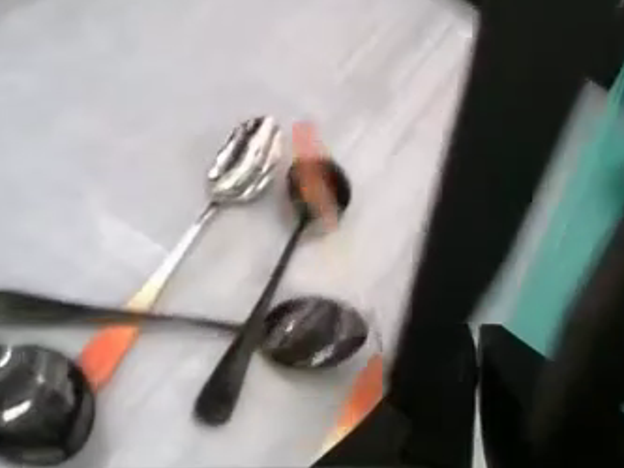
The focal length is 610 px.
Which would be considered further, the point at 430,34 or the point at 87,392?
the point at 430,34

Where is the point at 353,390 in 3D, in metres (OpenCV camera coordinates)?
(0.021, 0.077, 0.299)

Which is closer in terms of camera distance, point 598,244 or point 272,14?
point 598,244

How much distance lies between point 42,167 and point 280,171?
12.1 cm

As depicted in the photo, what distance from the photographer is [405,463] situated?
0.058 m

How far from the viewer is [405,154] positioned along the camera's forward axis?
0.390 metres

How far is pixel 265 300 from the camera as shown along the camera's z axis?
0.317 metres

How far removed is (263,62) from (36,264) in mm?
188

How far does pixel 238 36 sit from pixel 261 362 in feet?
0.743

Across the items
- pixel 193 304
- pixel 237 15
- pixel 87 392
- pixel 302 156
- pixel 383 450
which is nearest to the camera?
pixel 383 450

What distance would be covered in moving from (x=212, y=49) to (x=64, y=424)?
244 millimetres

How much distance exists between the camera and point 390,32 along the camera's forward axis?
0.452m

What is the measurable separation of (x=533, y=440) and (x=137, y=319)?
257 mm

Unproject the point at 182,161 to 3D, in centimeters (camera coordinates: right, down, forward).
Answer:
(-7.0, -4.0, 35.5)

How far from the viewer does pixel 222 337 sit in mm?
303

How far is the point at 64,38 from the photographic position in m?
0.386

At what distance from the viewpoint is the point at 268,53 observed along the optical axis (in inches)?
16.32

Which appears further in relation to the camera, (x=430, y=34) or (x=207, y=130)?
(x=430, y=34)

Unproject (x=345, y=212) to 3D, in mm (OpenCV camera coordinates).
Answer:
(21, -12, 357)

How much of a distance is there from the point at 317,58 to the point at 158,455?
27.0cm

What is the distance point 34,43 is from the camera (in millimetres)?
379

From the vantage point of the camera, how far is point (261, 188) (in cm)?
34.8

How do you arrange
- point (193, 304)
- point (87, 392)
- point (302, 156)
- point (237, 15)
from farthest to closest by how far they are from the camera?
point (237, 15) > point (302, 156) > point (193, 304) > point (87, 392)
